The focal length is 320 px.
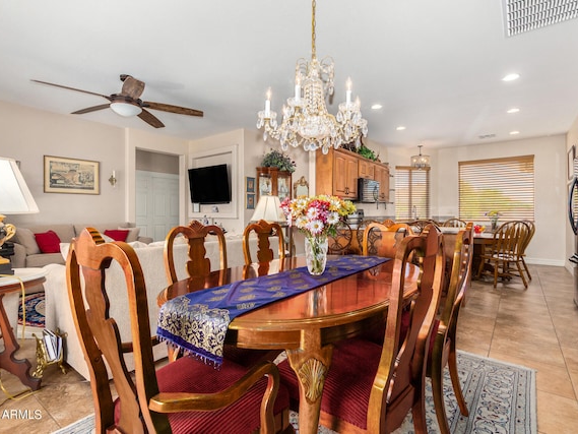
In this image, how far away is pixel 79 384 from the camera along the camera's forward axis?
214 centimetres

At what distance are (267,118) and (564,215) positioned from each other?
6.81 metres

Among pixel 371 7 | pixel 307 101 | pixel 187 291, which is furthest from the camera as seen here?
pixel 307 101

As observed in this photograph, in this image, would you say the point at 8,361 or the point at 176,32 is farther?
the point at 176,32

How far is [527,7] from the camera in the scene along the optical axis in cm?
235

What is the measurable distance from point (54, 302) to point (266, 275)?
5.53 feet

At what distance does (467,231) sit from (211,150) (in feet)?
17.4

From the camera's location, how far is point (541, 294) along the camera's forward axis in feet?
14.0

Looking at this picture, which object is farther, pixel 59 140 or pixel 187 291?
pixel 59 140

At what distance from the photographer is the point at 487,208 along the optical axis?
23.7 feet

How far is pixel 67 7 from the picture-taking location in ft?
8.03

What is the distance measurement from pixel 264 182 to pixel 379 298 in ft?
15.6

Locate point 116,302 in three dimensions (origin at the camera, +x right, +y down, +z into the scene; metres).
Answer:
(-1.11, 0.55, 2.07)

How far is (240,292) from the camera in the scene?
1.36 meters

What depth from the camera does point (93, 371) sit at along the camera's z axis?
3.20ft

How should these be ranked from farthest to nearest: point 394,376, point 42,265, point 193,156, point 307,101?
point 193,156 > point 42,265 > point 307,101 > point 394,376

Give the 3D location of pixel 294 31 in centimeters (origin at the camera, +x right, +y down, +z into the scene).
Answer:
(5, -156, 267)

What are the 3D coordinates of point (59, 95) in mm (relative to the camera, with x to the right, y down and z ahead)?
(-3029, -1610, 4266)

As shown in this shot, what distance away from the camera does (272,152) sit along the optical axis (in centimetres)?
566

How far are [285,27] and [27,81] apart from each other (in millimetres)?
3313

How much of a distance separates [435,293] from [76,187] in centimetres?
583

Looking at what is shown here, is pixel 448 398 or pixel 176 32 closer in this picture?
pixel 448 398

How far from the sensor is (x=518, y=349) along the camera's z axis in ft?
8.50
